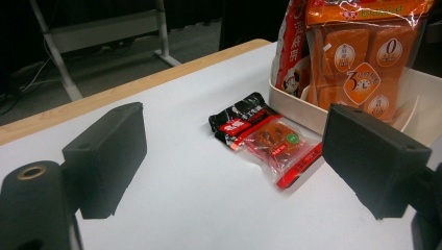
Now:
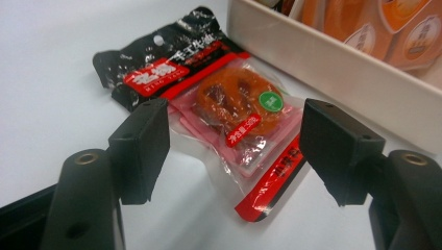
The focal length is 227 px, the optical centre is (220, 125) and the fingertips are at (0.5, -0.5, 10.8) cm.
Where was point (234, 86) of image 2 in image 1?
[273, 131]
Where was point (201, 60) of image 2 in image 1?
[256, 119]
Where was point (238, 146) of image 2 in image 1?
[277, 158]
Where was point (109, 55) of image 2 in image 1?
[214, 117]
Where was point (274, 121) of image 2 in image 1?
[294, 147]
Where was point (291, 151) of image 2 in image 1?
[303, 161]
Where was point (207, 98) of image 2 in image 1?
[261, 136]
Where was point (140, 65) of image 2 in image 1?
[226, 121]
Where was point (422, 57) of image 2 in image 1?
[384, 116]
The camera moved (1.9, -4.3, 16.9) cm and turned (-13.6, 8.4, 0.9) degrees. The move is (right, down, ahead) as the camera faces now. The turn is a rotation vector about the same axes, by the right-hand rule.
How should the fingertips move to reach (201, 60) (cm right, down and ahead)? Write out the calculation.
Match in image 1: (256, 119)
Lens distortion: small
With the camera's turn undone = (256, 119) rotated by (13.6, -8.4, -0.9) degrees = (222, 64)
Parallax in x = 222 - 201 = 21 px
Pixels from centre = 222 - 220 = 2 px
Depth = (focal length · move right - pixels from centre · move ahead) / parallax = (227 · 1.9 - 2 · 16.9) / 21 = (431.3 - 33.8) / 21 = 397.5 / 21 = 18.9 cm
Right of the camera = (x - centre x) · depth / focal length = (201 - 220) · 18.9 / 227 = -1.6 cm
Down from the camera = (y - centre y) · depth / focal length = (60 - 125) · 18.9 / 227 = -5.4 cm
From the fingertips = (right, down, depth) - fingertips = (-1.6, -5.4, 18.9) - (0.5, -0.5, 10.8) = (-2.1, -4.9, 8.1) cm
Between the fingers? no
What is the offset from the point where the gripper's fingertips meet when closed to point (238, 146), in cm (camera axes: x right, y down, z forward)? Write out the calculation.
Match in image 1: (277, 158)
Lens distortion: small
With the camera's turn undone = (277, 158) rotated by (13.6, -8.4, -0.9) degrees = (242, 103)
Parallax in y = 103 - 146 = -43 px
Pixels from centre = 103 - 125 = -22 px
Depth = (focal length · move down - pixels from centre · move ahead) / parallax = (227 · (-4.3) - (-22) · 16.9) / (-43) = (-976.1 - (-371.8)) / (-43) = -604.3 / (-43) = 14.1 cm
Right of the camera = (x - centre x) · depth / focal length = (238 - 220) · 14.1 / 227 = 1.1 cm
Down from the camera = (y - centre y) · depth / focal length = (146 - 125) · 14.1 / 227 = 1.3 cm
From the fingertips = (right, down, depth) - fingertips = (1.1, 1.3, 14.1) - (0.5, -0.5, 10.8) = (0.6, 1.8, 3.3) cm
Between the fingers? no
